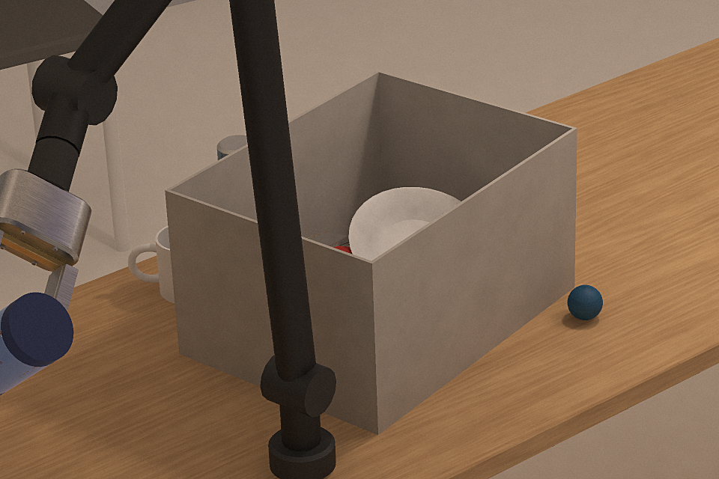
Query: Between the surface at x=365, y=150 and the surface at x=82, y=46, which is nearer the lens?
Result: surface at x=82, y=46
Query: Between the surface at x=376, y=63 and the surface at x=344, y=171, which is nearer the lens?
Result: surface at x=344, y=171
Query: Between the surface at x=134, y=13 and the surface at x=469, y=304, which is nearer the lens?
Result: surface at x=134, y=13
